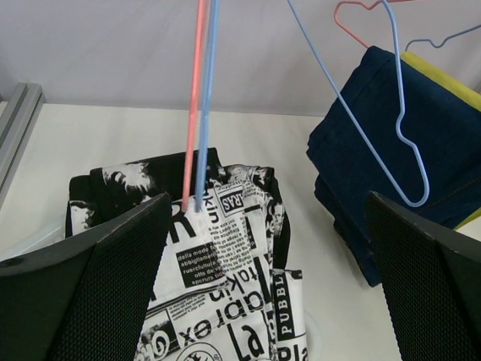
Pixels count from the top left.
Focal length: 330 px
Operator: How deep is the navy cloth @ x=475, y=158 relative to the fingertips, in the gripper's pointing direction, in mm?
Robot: 144 millimetres
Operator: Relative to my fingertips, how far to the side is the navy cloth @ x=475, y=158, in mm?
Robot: right by 223 millimetres
